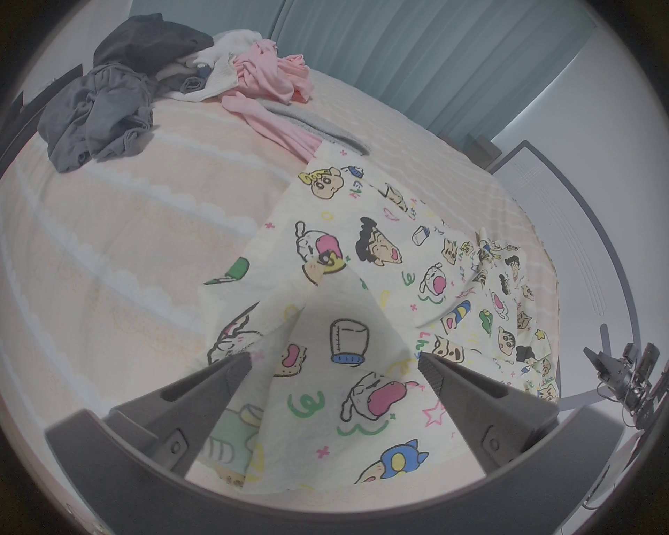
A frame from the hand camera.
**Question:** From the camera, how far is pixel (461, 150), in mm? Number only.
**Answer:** 1125

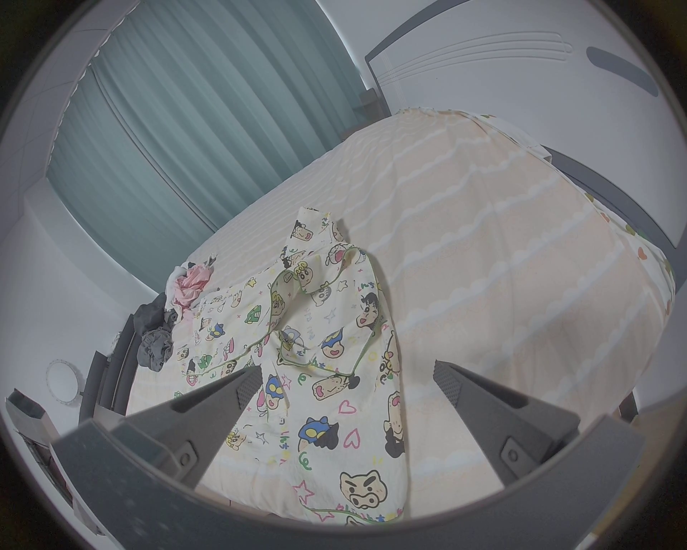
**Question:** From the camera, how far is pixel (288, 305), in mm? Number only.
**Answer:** 316

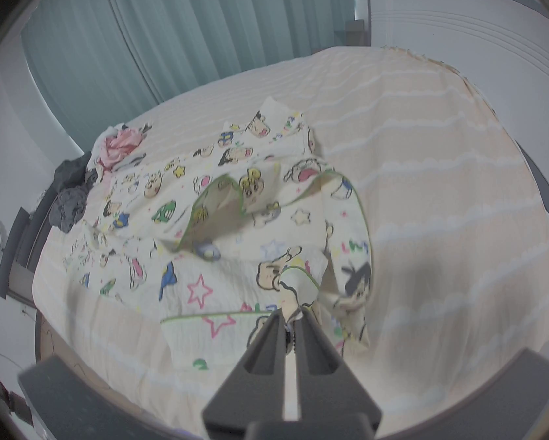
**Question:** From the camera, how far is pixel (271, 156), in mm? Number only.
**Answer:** 201

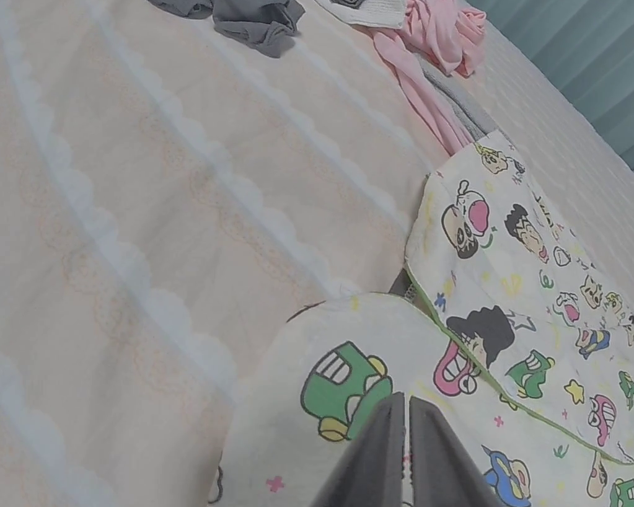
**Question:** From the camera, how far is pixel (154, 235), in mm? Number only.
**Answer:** 160

